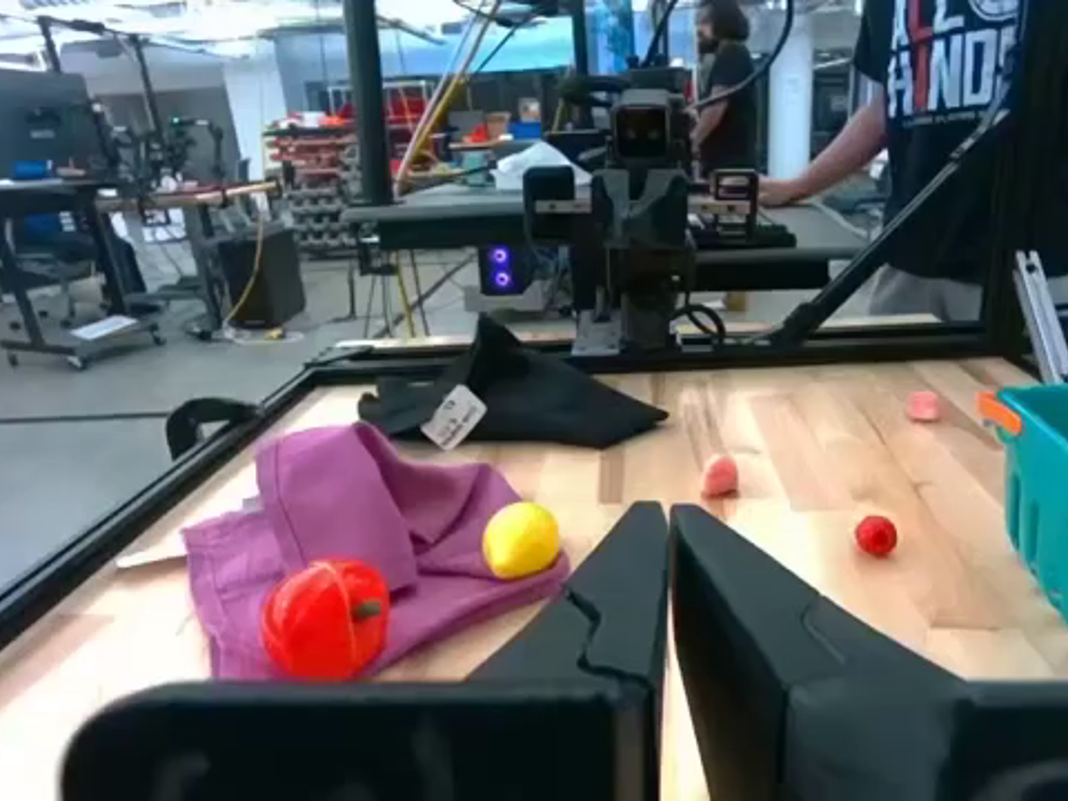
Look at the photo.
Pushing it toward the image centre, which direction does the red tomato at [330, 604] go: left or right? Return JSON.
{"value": "right"}
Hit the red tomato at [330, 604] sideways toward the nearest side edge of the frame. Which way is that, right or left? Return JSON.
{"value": "left"}
